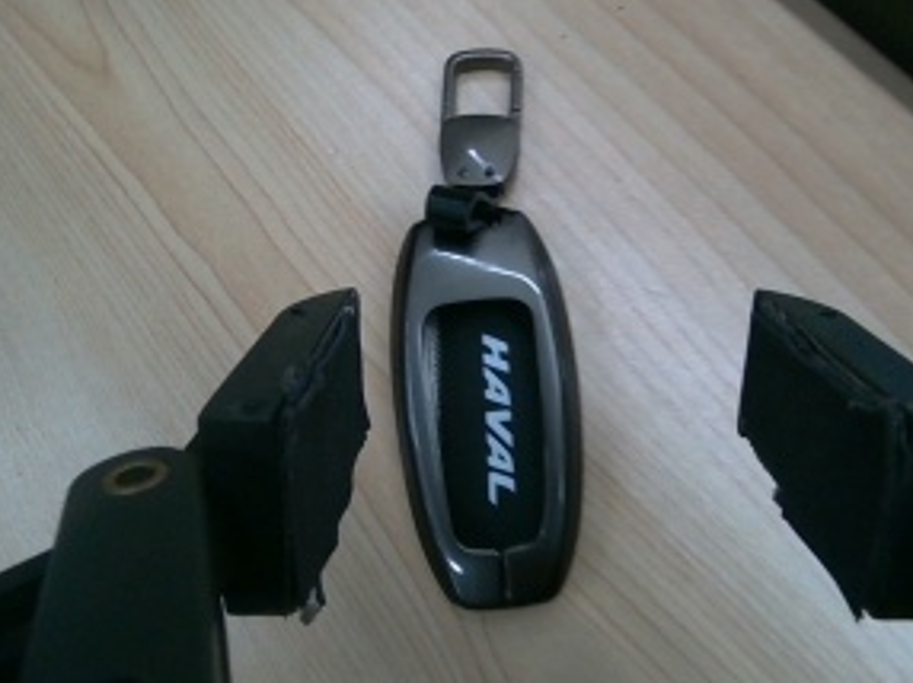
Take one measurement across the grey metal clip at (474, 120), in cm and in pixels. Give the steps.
Real size ≈ 2.0 cm
Edge pixels: (440, 119), (517, 123)
Size in the image = √((517 - 440)² + (123 - 119)²) = 77 px
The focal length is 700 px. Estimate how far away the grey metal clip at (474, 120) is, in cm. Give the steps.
Distance = focal length · real size / size in the image = 700 · 2.0 / 77 = 18.2 cm
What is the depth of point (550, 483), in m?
0.150
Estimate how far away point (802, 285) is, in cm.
17.2
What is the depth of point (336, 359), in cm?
8.6
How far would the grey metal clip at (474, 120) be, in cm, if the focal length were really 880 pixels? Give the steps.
Distance = focal length · real size / size in the image = 880 · 2.0 / 77 = 22.9 cm
